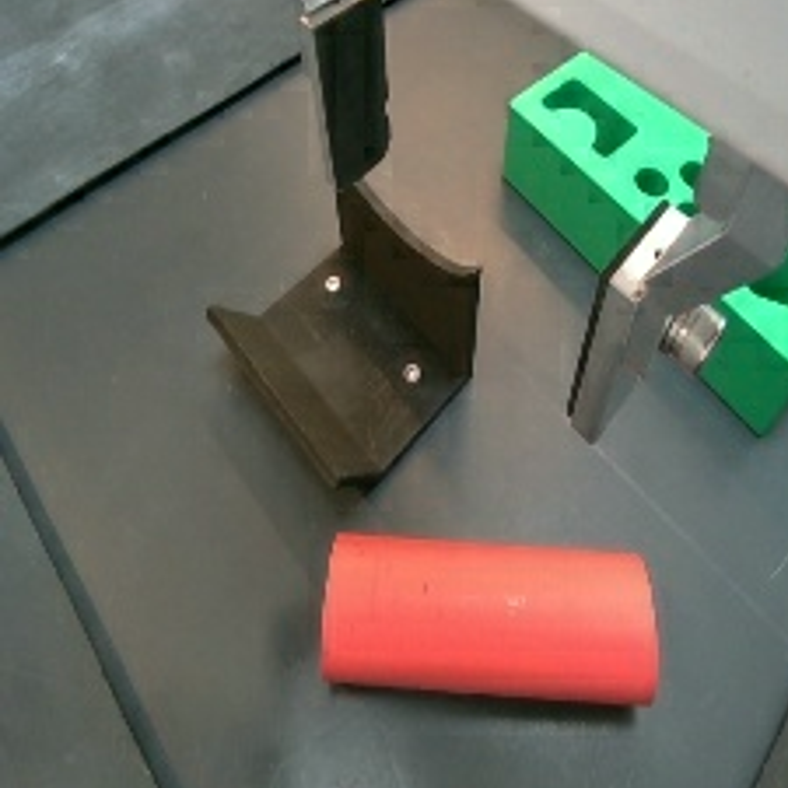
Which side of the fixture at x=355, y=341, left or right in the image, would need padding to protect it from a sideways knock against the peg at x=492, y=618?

right

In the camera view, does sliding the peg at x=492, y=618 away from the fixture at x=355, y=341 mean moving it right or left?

right

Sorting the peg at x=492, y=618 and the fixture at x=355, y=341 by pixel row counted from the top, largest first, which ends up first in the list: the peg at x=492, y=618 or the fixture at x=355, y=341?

the peg

